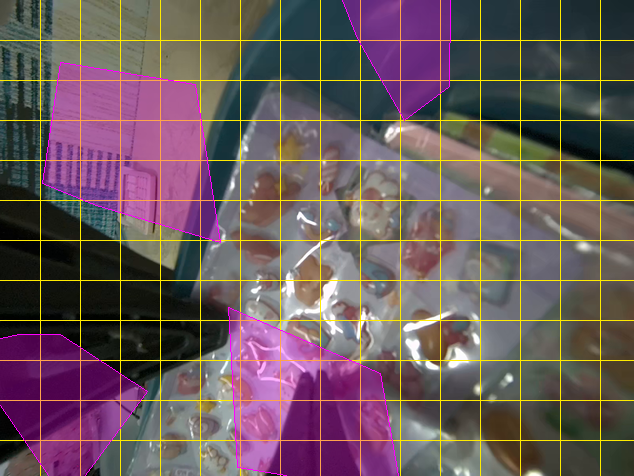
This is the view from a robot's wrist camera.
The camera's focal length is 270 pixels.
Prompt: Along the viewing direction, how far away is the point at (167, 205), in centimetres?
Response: 31.3 cm

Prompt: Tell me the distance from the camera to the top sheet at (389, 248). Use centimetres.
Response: 8.1 cm

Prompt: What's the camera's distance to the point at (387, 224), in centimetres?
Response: 7.8 cm

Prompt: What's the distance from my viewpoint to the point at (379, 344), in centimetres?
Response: 8.7 cm

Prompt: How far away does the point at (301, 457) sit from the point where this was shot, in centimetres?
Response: 6.1 cm

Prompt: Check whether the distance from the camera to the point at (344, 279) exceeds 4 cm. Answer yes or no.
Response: yes

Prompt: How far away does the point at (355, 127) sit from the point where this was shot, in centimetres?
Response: 7.7 cm

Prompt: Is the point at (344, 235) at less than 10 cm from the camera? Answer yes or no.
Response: yes

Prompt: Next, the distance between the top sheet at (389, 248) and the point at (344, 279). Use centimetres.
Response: 1.9 cm

